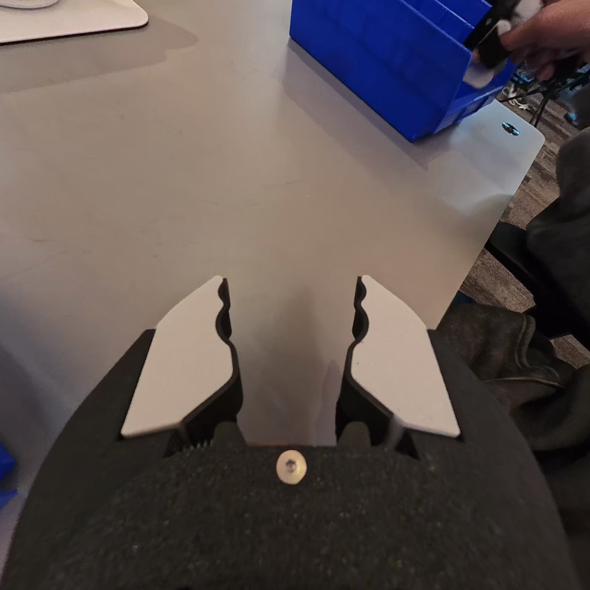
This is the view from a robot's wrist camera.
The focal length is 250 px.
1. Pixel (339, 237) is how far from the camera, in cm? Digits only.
24.5
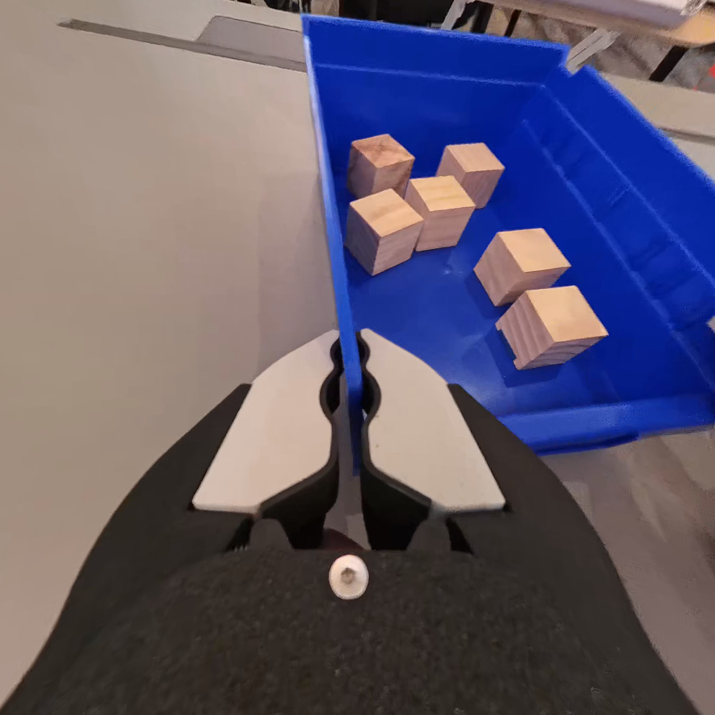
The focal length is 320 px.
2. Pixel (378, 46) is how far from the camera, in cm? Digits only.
23.0
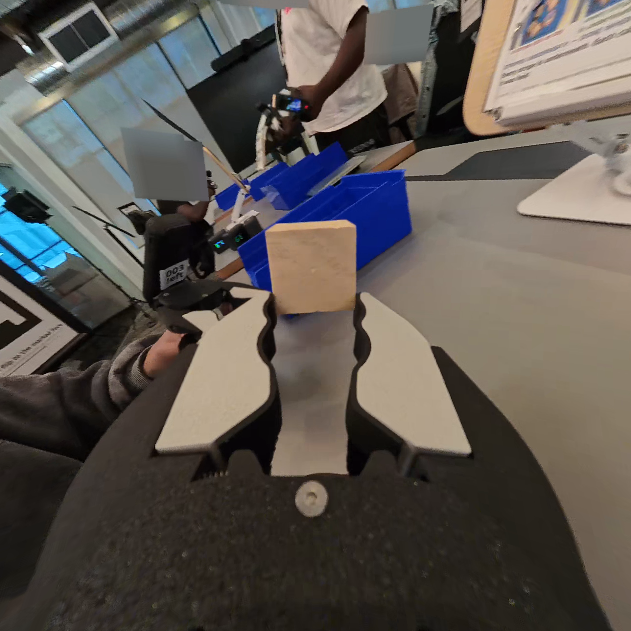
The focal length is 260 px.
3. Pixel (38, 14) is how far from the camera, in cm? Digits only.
280.3
